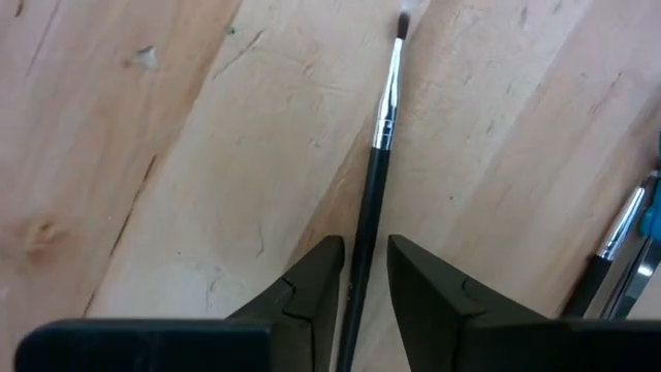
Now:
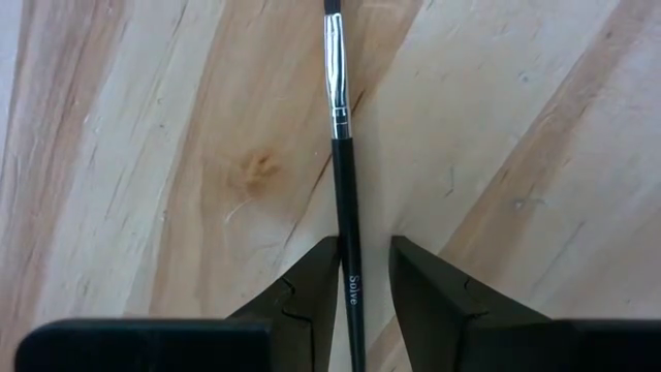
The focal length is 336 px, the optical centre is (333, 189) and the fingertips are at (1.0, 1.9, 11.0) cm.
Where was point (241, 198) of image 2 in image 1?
[20, 269]
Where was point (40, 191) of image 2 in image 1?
out of view
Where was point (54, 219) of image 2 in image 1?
out of view
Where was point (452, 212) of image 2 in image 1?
[267, 270]
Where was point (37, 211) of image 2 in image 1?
out of view
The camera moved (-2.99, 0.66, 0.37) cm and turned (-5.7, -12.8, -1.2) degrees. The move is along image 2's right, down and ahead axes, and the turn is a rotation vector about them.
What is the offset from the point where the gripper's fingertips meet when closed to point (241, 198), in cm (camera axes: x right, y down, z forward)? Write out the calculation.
In image 1: (20, 269)
Lens distortion: small
With the camera's turn undone = (20, 269) rotated by (5.7, 12.8, 1.2) degrees = (140, 220)
Disparity in x = 140 − 241 = -101 px
Pixels from centre = 140 − 333 = -193 px
Depth = (focal length × move right − pixels from centre × move ahead) ÷ disparity = (336 × (-2.99) − (-193) × 0.37) ÷ (-101) = (-1004.64 − (-71.41)) ÷ (-101) = -933.23 ÷ (-101) = 9.2 cm
Right of the camera = (x − centre x) × depth ÷ focal length = (241 − 333) × 9.2 ÷ 336 = -2.5 cm
Down from the camera = (y − centre y) × depth ÷ focal length = (198 − 189) × 9.2 ÷ 336 = 0.2 cm
Offset = (right, down, depth) − fingertips = (-2.5, 0.2, 9.2) − (1.0, 1.9, 11.0) = (-3.5, -1.7, -1.8) cm
Between the fingers? no
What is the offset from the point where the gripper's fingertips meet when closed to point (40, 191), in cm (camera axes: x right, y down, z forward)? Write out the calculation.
In image 1: out of view, so can't triangulate
Estimated depth ≈ 9.1 cm
Right of the camera = (x − centre x) × depth ÷ focal length = (40 − 333) × 9.1 ÷ 336 = -7.9 cm
Down from the camera = (y − centre y) × depth ÷ focal length = (191 − 189) × 9.1 ÷ 336 = 0.1 cm
Offset = (right, down, depth) − fingertips = (-7.9, 0.1, 9.1) − (1.0, 1.9, 11.0) = (-8.9, -1.8, -1.9) cm
Between the fingers? no
